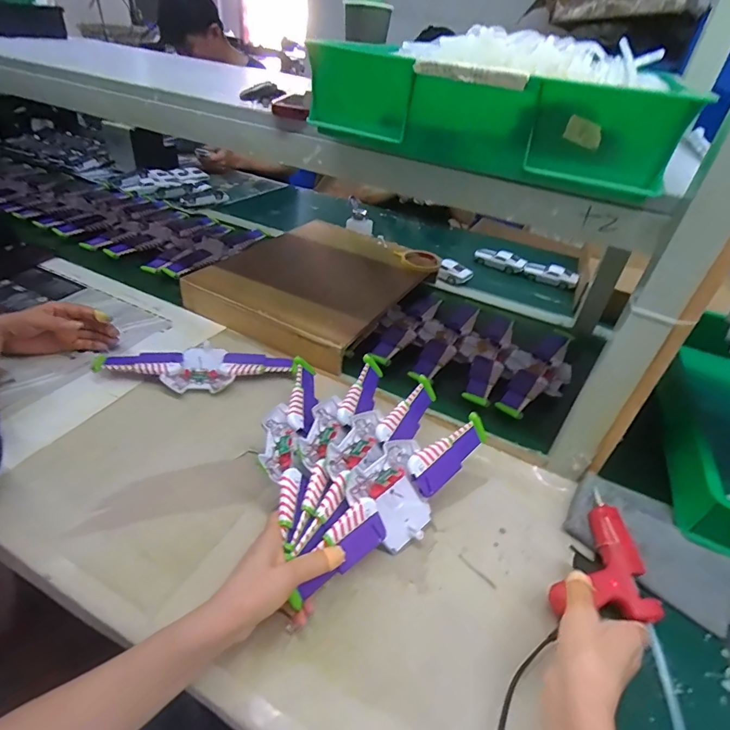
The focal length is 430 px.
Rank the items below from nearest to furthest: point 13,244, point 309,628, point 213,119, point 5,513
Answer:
point 309,628 → point 5,513 → point 213,119 → point 13,244

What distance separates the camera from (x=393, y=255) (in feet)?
3.185

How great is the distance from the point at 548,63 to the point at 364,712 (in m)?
0.659

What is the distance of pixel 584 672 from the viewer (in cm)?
31.2

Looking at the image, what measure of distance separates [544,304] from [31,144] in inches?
67.56

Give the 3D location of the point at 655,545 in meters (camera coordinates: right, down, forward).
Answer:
(0.340, 0.211, 0.504)

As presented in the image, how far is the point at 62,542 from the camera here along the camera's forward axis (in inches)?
17.62

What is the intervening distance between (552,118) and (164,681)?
0.559 metres

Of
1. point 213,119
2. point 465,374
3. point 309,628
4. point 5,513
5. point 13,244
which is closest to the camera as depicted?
point 309,628

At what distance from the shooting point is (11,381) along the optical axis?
615 millimetres

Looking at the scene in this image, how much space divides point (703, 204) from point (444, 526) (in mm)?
410

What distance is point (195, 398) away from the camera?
642mm

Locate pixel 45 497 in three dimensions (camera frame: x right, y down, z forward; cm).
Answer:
(-36.3, 15.0, 48.9)

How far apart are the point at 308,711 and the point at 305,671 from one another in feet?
0.097

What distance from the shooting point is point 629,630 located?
13.60 inches

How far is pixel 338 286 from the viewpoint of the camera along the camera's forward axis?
0.957 metres

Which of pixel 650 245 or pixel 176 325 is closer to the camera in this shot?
pixel 650 245

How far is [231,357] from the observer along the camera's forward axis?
0.686 m

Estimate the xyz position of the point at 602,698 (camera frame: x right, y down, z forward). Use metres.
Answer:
(0.165, 0.232, 0.300)

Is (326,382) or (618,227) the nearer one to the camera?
(618,227)

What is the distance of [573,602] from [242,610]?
27.6cm

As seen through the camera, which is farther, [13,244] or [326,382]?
[13,244]

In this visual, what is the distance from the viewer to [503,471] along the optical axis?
0.591 metres
